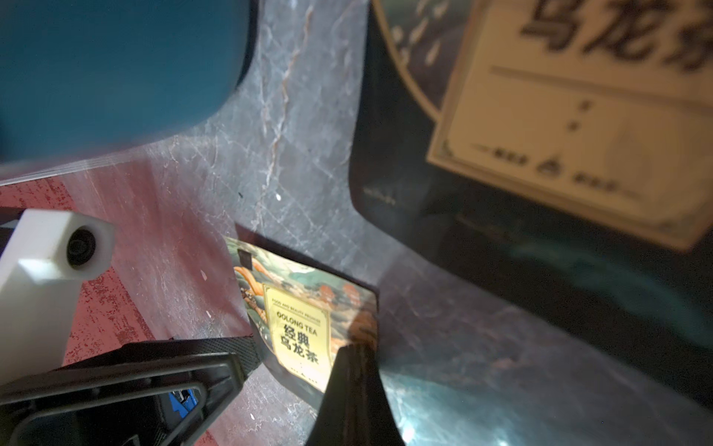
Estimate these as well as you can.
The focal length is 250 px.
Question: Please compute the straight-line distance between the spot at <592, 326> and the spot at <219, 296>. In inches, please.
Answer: 7.6 inches

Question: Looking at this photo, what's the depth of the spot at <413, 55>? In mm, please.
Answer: 46 millimeters

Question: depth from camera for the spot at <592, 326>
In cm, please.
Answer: 4.6 centimeters

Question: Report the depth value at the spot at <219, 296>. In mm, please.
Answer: 177 millimeters

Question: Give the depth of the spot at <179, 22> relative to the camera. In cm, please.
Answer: 5.1 centimeters

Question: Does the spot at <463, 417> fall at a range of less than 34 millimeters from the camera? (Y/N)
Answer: N

